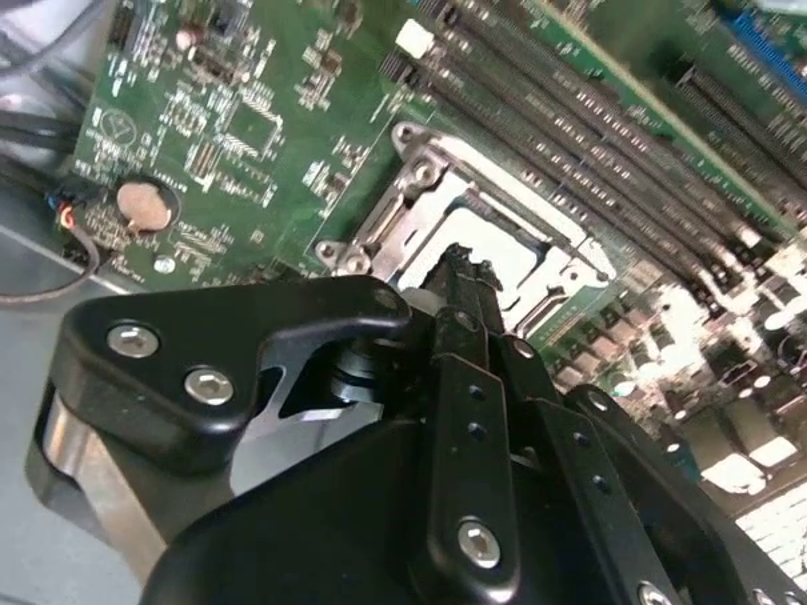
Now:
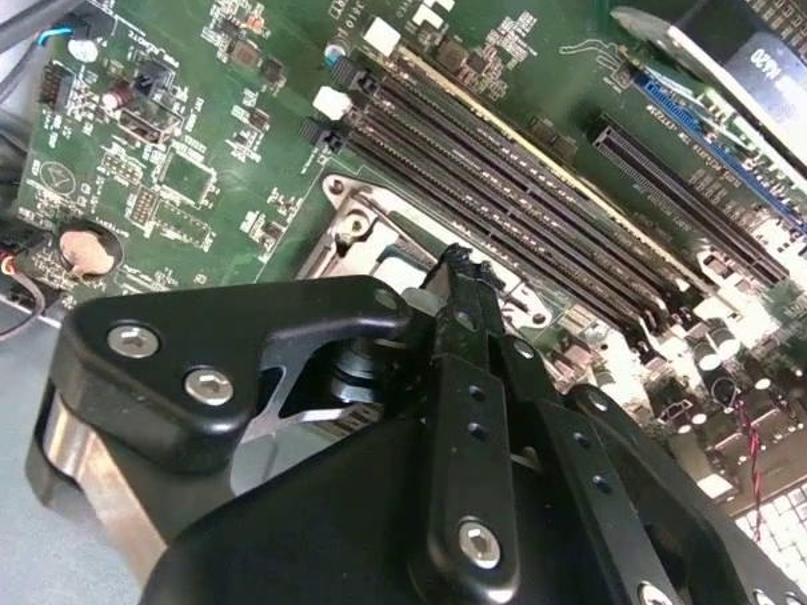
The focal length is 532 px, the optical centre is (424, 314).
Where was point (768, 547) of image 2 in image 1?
out of view
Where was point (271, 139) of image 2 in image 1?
[342, 84]
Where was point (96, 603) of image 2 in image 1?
hidden
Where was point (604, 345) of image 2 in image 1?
[667, 305]
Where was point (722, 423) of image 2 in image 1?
[783, 387]
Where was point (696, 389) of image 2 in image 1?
[757, 352]
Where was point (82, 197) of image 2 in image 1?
[141, 149]
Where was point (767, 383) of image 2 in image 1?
out of view
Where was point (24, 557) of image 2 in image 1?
hidden
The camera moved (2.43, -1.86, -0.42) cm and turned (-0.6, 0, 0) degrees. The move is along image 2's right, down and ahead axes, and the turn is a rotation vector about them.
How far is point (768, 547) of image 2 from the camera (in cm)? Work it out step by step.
Match in image 1: out of view, so can't triangulate
Depth by eye: about 20.6 cm
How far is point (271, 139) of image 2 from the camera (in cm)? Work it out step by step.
Match in image 1: (342, 84)
Lens distortion: small
Corrected for the turn = (342, 84) rotated by (0.6, 0, 0) degrees = (342, 77)
Shift in x = 342 - 271 = 71 px
Pixels from centre = 342 - 424 = -82 px
Depth = (focal length * move right - pixels from centre * move ahead) / shift = (532 * 2.43 - (-82) * (-0.42)) / 71 = (1292.76 - 34.44) / 71 = 1258.32 / 71 = 17.7 cm
